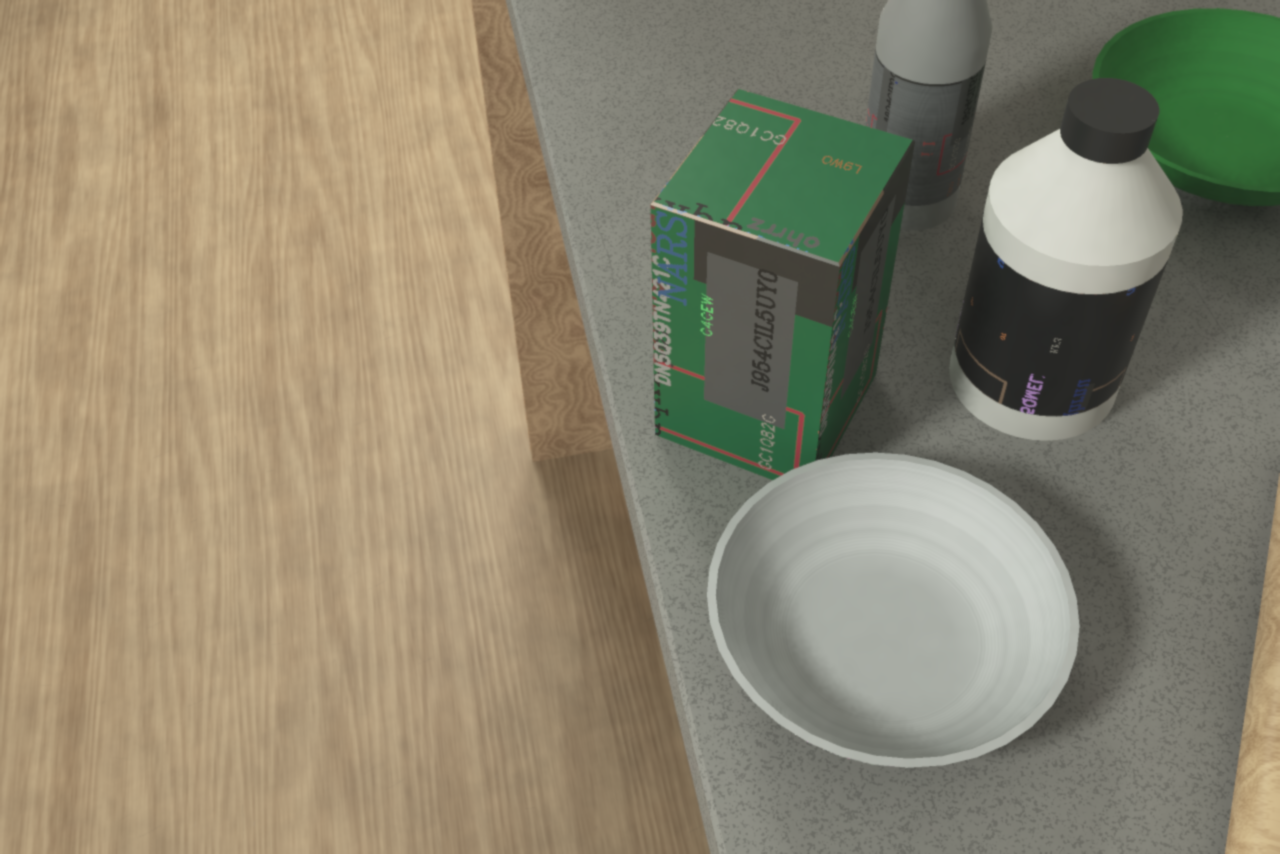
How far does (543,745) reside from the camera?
1.25 meters

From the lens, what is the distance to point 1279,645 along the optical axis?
464mm

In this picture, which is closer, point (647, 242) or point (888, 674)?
point (888, 674)

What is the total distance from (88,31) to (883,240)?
1.79 meters

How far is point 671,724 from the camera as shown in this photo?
1.26 meters

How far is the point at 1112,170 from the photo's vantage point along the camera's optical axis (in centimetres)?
47.0

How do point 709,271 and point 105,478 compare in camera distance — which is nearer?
point 709,271

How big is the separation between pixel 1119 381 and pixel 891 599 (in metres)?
0.13

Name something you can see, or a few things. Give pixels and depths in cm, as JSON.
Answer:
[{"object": "box", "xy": [773, 282], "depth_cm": 46.1}, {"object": "bowl", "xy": [893, 610], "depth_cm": 49.8}]

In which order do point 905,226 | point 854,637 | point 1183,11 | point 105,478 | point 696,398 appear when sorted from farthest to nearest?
point 105,478 → point 1183,11 → point 905,226 → point 696,398 → point 854,637

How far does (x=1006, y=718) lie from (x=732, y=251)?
17.9 centimetres

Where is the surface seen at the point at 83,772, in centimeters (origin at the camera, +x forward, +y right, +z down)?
(124.5, -50.2, 31.2)

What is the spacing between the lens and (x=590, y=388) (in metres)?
1.39

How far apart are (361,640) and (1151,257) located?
0.99 meters

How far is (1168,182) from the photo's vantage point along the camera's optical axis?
0.49 metres

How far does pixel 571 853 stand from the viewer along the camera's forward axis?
118.8 cm

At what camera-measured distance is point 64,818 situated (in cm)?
121.8

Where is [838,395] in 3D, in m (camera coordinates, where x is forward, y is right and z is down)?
(0.515, 0.074, -0.012)
